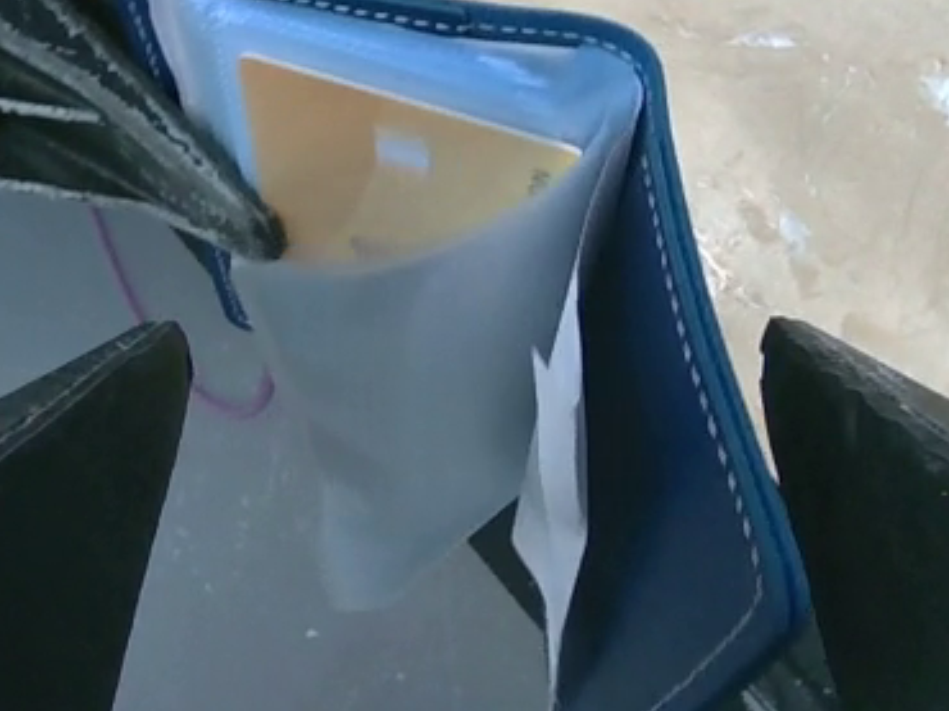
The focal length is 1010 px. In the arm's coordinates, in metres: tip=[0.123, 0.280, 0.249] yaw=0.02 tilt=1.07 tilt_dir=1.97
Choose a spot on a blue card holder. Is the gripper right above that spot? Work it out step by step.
Blue card holder: pixel (693, 594)
Going straight down, the gripper lands at: (509, 342)
Gap right in the image: about 0.039 m
Gap up in the image: about -0.027 m
Image right, in the arm's axes = (cos(yaw), sin(yaw)) = (cos(0.02), sin(0.02)) = (1.000, 0.020)
Image up, in the arm's axes = (-sin(yaw), cos(yaw)) = (-0.020, 1.000)
Move = gap right * image right + gap up * image up = 0.039 * (1.000, 0.020) + (-0.027) * (-0.020, 1.000) = (0.040, -0.026) m
New position = tip + move = (0.123, 0.280) + (0.040, -0.026) = (0.163, 0.254) m
Distance to move = sqrt(0.040^2 + (-0.026)^2) = 0.048 m
Lined up (within 0.02 m)? 0.048 >= 0.02, so no
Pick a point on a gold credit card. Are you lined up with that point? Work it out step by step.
Gold credit card: pixel (373, 175)
Going straight down, the gripper lands at: (509, 342)
Gap right in the image: about -0.012 m
Gap up in the image: about 0.025 m
Image right, in the arm's axes = (cos(yaw), sin(yaw)) = (cos(0.02), sin(0.02)) = (1.000, 0.020)
Image up, in the arm's axes = (-sin(yaw), cos(yaw)) = (-0.020, 1.000)
Move = gap right * image right + gap up * image up = -0.012 * (1.000, 0.020) + 0.025 * (-0.020, 1.000) = (-0.013, 0.025) m
New position = tip + move = (0.123, 0.280) + (-0.013, 0.025) = (0.110, 0.305) m
Distance to move = sqrt((-0.013)^2 + 0.025^2) = 0.028 m
Lined up (within 0.02 m)? 0.028 >= 0.02, so no
